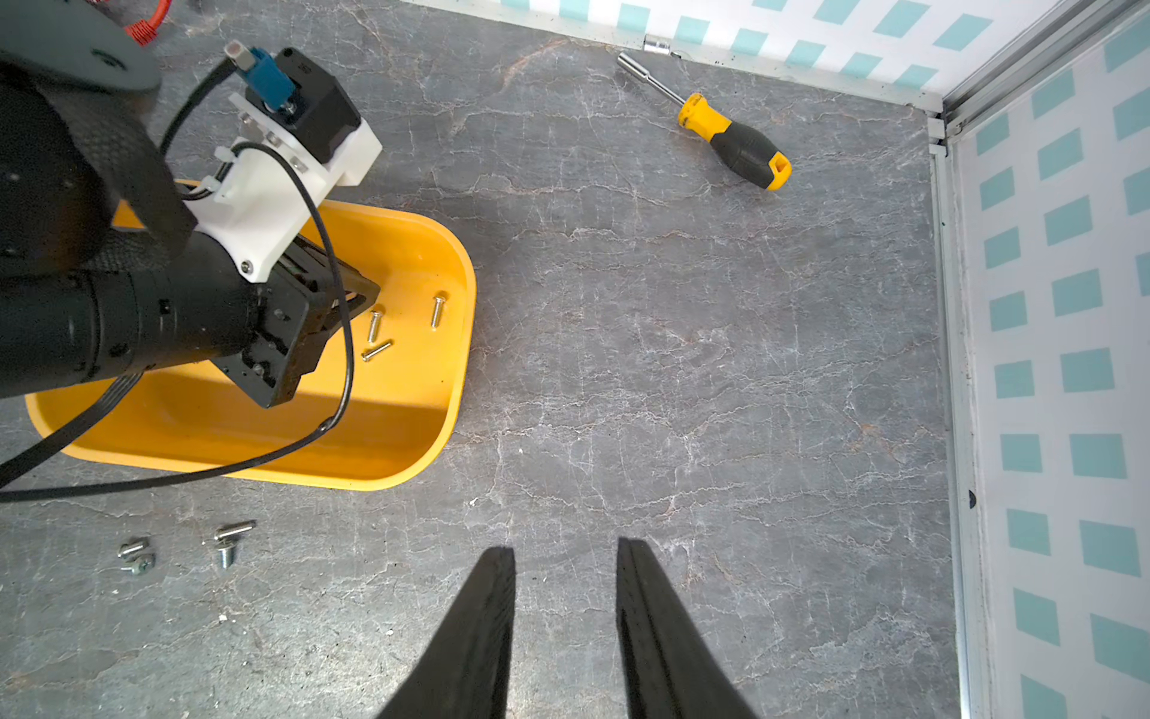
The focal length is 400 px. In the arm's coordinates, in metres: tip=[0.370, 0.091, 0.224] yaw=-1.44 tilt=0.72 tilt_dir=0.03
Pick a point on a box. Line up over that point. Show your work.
Box: pixel (399, 447)
Spot straight below the gripper: (543, 497)
Gap right in the image ~ -0.109 m
Gap up in the image ~ 0.032 m
Image right, in the arm's axes = (cos(yaw), sin(yaw)) = (cos(-1.44), sin(-1.44)) = (0.130, -0.991)
Image up, in the arm's axes = (-sin(yaw), cos(yaw)) = (0.991, 0.130)
Move = gap right * image right + gap up * image up = -0.109 * (0.130, -0.991) + 0.032 * (0.991, 0.130) = (0.018, 0.112) m
Target = tip + move = (0.370, 0.091) + (0.018, 0.112) = (0.388, 0.203) m
Length of the move = sqrt(0.018**2 + 0.112**2) = 0.113 m
Lined up to begin with (within 0.02 m)? 0.113 >= 0.02, so no
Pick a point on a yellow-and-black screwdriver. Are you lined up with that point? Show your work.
Yellow-and-black screwdriver: pixel (741, 142)
Spot straight below the gripper: (543, 497)
Gap right in the image ~ 0.166 m
Gap up in the image ~ 0.278 m
Image right, in the arm's axes = (cos(yaw), sin(yaw)) = (cos(-1.44), sin(-1.44)) = (0.130, -0.991)
Image up, in the arm's axes = (-sin(yaw), cos(yaw)) = (0.991, 0.130)
Move = gap right * image right + gap up * image up = 0.166 * (0.130, -0.991) + 0.278 * (0.991, 0.130) = (0.297, -0.128) m
Target = tip + move = (0.370, 0.091) + (0.297, -0.128) = (0.667, -0.037) m
Length of the move = sqrt(0.297**2 + (-0.128)**2) = 0.323 m
Lined up (within 0.02 m)? 0.323 >= 0.02, so no
